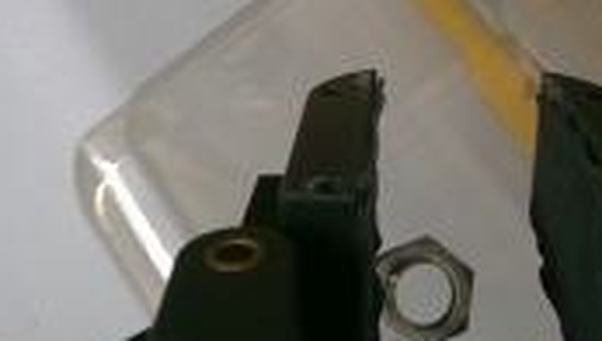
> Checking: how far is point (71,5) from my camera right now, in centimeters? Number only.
34.1
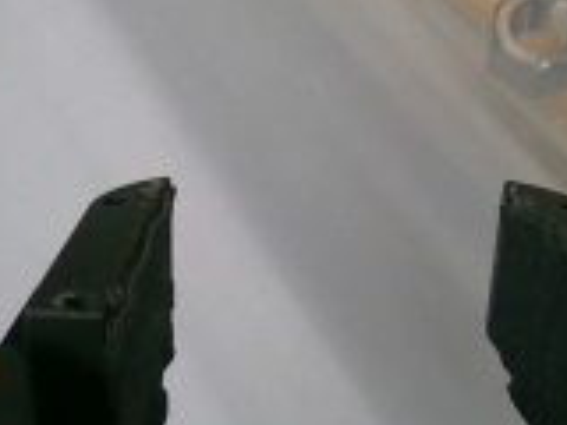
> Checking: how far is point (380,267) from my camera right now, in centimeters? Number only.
27.6
